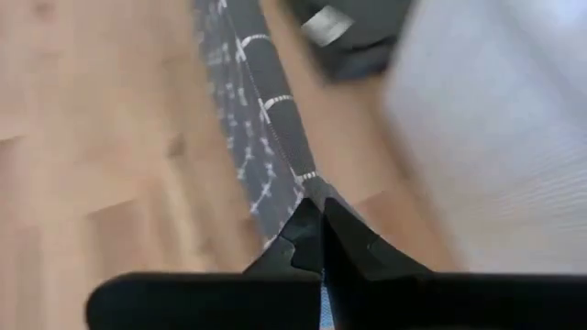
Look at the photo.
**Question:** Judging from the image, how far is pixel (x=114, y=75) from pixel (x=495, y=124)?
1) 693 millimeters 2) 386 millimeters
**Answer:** 2

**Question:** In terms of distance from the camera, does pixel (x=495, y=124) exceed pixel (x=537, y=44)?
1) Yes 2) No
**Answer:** 1

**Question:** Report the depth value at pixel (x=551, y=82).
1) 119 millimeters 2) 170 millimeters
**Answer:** 2

